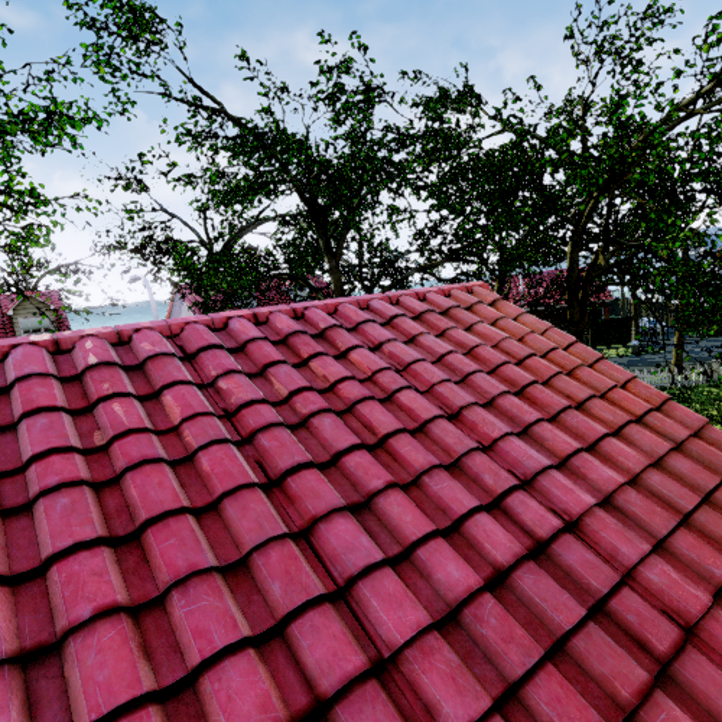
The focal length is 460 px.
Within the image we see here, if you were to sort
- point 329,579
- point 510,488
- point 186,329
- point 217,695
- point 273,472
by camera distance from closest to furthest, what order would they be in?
point 217,695
point 329,579
point 273,472
point 510,488
point 186,329

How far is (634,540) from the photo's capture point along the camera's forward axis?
3642 millimetres

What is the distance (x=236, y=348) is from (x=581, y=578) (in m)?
3.82

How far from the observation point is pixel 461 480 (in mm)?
3979

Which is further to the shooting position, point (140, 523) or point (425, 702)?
point (140, 523)

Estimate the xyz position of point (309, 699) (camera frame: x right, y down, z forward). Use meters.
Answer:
(-0.27, 1.78, 2.40)

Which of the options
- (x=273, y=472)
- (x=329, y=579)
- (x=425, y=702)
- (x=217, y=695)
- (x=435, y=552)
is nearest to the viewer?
(x=217, y=695)

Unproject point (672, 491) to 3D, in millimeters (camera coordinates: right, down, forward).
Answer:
(2952, 1243, 4274)

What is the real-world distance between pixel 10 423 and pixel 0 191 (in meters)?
17.3

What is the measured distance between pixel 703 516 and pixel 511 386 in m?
2.17

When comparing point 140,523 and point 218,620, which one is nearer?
point 218,620

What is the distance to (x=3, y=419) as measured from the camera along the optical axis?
142 inches

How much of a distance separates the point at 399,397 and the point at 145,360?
2.48 m

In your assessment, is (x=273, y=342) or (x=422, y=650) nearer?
(x=422, y=650)

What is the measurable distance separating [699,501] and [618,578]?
1657mm

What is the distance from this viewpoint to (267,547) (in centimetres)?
300

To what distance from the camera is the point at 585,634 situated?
9.59ft

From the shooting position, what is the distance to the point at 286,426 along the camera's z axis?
408cm

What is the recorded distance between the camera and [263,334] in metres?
5.35

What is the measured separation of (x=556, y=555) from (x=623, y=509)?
1.04 m

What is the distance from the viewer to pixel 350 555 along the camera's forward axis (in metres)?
3.06

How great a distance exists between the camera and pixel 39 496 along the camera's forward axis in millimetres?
3034

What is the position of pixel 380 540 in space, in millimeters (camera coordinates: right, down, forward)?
(143, 1296, 3298)
